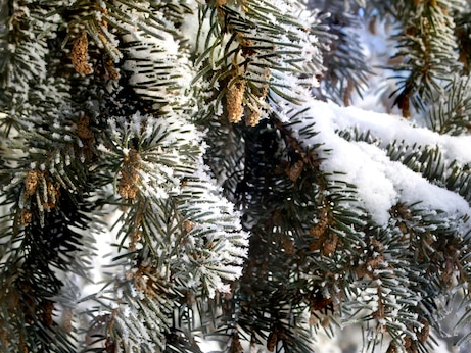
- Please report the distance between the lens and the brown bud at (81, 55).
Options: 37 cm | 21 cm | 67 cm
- 67 cm
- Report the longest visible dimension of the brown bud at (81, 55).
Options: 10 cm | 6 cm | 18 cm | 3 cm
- 3 cm
